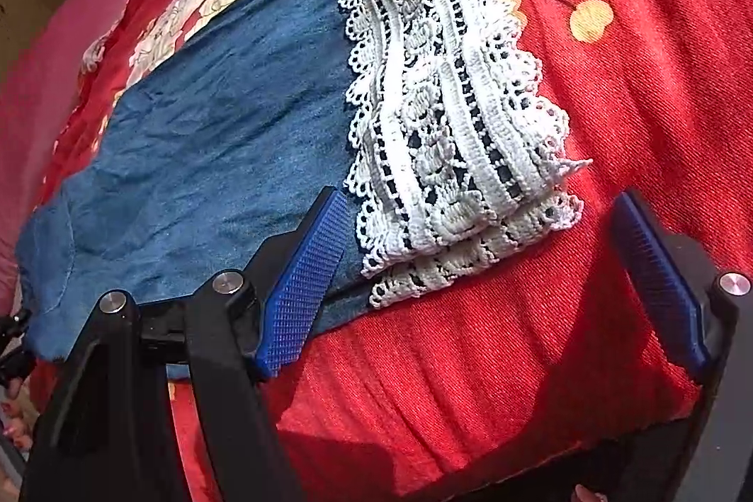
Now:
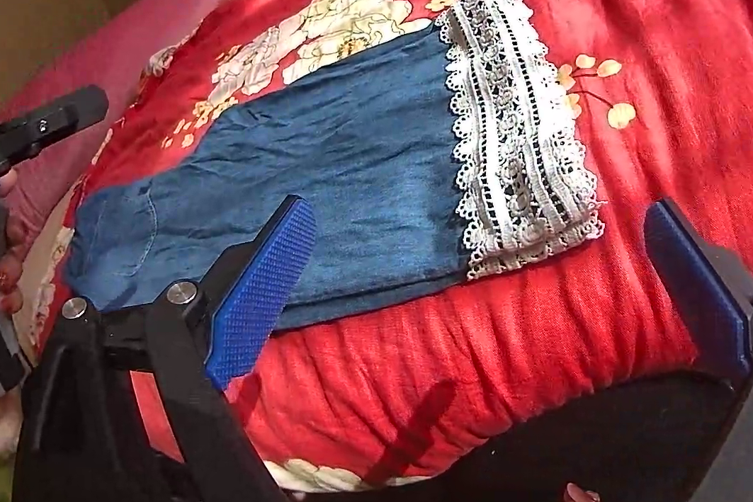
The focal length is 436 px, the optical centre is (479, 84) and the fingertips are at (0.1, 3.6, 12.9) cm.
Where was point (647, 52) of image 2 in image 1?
out of view
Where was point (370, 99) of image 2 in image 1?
[253, 44]
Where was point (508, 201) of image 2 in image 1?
[414, 160]
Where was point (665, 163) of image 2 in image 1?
[675, 92]
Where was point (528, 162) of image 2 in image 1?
[446, 91]
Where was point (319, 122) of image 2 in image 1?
[205, 88]
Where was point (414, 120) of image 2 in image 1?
[301, 61]
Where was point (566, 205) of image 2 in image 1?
[516, 168]
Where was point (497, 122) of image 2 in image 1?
[404, 39]
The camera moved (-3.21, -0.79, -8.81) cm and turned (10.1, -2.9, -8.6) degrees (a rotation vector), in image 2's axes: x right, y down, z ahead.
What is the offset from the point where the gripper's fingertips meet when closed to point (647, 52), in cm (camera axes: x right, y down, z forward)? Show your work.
Same point in image 1: out of view, so can't triangulate
Depth: about 25.6 cm
Right of the camera: about 10.4 cm
Down from the camera: about -2.0 cm
From the fingertips = (right, down, depth) - fingertips = (10.4, -2.0, 25.6) - (0.1, 3.6, 12.9) = (10.3, -5.6, 12.7) cm
Between the fingers? no
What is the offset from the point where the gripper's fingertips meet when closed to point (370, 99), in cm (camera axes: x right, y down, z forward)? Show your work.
Same point in image 1: (253, 44)
Lens distortion: too large to triangulate
Depth: about 30.2 cm
Right of the camera: about -7.8 cm
Down from the camera: about 1.1 cm
From the fingertips = (right, down, depth) - fingertips = (-7.8, 1.1, 30.2) - (0.1, 3.6, 12.9) = (-7.9, -2.5, 17.3) cm
Between the fingers? no
